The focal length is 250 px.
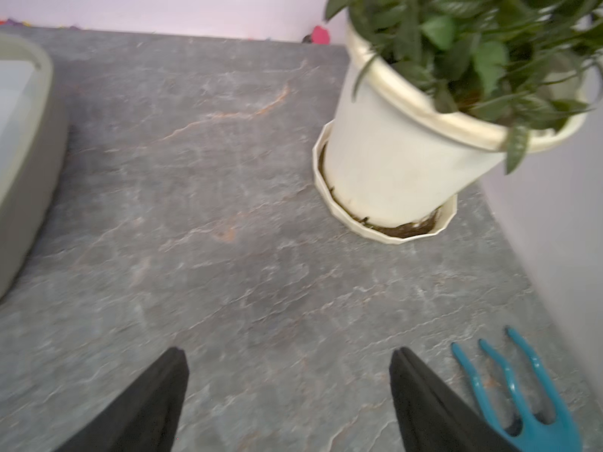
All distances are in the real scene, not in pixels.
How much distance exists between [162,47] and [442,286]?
1.448 feet

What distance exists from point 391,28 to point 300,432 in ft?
0.826

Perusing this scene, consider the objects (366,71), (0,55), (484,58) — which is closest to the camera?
(484,58)

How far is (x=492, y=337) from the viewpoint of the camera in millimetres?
250

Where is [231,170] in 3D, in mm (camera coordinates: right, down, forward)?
(-76, -56, 268)

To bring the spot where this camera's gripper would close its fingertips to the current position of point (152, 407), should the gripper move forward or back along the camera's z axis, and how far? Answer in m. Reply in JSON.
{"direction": "back", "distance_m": 0.023}

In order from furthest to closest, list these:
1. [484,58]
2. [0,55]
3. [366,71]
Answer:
[0,55], [366,71], [484,58]

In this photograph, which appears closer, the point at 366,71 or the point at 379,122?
the point at 366,71

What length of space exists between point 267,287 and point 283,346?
0.046 meters

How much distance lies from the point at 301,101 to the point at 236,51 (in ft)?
0.416

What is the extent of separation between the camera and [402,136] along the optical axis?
6.86 inches

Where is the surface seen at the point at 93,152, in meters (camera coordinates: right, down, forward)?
(-0.212, -0.070, 0.243)

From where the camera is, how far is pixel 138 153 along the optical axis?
0.254 metres

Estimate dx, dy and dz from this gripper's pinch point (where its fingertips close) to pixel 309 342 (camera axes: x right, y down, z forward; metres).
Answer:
(0.011, 0.041, 0.116)

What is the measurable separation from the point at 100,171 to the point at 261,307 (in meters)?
0.201

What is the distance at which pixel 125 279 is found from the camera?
201 millimetres

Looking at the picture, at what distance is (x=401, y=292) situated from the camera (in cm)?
25.0

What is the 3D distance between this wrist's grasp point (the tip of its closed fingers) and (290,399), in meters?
0.120

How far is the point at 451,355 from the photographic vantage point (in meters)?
0.234

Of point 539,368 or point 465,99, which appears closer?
point 465,99

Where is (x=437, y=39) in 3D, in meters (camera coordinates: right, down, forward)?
(0.068, -0.088, 0.131)

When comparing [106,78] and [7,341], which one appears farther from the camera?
[106,78]

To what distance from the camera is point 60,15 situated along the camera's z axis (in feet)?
1.041

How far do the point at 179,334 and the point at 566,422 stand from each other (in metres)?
0.309

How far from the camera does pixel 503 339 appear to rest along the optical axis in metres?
0.251

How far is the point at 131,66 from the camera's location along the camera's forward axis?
0.304 metres

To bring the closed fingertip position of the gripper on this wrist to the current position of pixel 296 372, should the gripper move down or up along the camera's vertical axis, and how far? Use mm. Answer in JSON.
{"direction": "down", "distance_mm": 58}
